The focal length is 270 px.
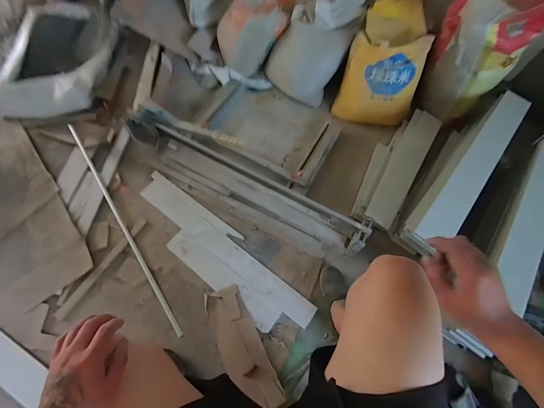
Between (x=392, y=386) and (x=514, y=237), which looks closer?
(x=392, y=386)

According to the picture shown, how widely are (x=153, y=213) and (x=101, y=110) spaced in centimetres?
54.7

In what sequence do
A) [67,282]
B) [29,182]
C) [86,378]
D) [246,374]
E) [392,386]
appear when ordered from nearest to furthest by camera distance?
[86,378], [392,386], [246,374], [67,282], [29,182]

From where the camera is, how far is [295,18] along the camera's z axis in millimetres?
1121

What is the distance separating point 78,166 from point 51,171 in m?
0.10

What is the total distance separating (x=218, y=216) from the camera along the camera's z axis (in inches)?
40.95

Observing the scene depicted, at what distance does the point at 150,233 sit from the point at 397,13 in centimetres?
128.0

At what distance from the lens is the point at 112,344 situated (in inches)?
15.12

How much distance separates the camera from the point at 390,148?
45.97 inches

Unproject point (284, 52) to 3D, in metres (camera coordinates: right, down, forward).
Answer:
(0.056, -0.682, 1.211)

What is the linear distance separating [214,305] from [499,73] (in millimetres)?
1335

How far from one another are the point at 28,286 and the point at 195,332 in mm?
599

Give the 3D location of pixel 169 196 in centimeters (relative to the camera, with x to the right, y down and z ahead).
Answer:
(-40.6, -3.0, 106.0)

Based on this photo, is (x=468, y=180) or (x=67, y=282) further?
(x=468, y=180)

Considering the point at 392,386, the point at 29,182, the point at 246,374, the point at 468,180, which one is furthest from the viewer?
the point at 468,180

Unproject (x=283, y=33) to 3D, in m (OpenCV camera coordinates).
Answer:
(0.050, -0.742, 1.172)

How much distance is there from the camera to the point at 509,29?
0.85m

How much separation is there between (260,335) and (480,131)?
1.15 meters

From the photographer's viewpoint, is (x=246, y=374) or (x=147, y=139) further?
(x=147, y=139)

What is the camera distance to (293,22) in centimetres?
113.3

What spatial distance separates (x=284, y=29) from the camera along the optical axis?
1.16 meters

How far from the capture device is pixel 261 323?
889mm

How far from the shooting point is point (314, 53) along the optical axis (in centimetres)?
115.7
